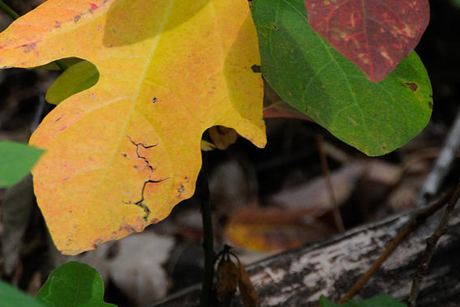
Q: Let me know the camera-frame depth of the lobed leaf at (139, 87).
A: 13.3 inches.
